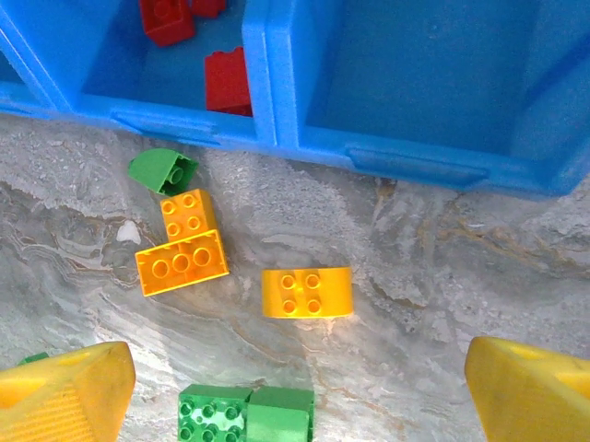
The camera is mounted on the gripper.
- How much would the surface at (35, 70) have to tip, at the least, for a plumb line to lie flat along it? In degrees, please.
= 27
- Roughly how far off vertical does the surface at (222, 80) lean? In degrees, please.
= 89
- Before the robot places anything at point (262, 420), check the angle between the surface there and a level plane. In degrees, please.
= 1
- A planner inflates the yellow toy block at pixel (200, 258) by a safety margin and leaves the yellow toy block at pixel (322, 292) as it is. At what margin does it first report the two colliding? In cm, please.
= 2.3
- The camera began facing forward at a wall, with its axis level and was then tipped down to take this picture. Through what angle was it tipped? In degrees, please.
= 78
